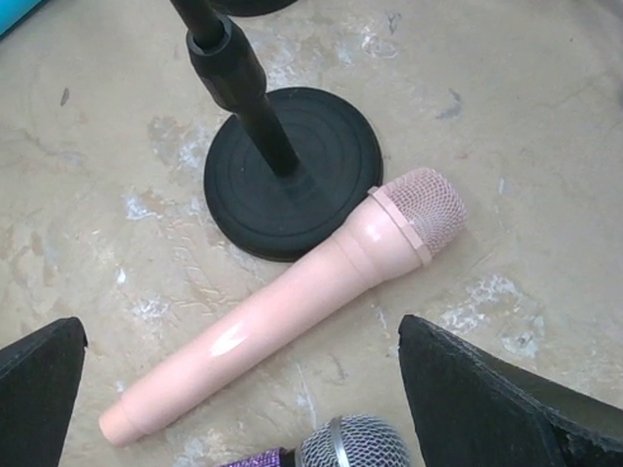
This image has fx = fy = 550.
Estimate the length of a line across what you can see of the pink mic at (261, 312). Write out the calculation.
Actual size ≈ 22.5 cm
Edges: (109, 407), (456, 191)
Apparent size = sqrt((456 - 109)^2 + (407 - 191)^2) = 409 px
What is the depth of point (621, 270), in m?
0.281
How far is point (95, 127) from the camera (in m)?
0.396
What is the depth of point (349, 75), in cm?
34.8
